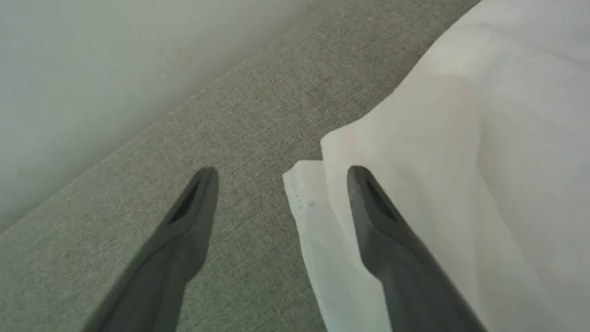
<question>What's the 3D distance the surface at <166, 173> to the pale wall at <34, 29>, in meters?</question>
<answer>0.106 m.</answer>
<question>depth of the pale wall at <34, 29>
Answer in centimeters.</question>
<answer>16.9 cm.</answer>
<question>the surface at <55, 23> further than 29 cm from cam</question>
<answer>No.</answer>
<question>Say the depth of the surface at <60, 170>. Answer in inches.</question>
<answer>11.0 in.</answer>
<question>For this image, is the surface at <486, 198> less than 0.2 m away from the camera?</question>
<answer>Yes.</answer>
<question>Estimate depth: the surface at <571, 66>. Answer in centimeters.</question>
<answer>14.4 cm.</answer>
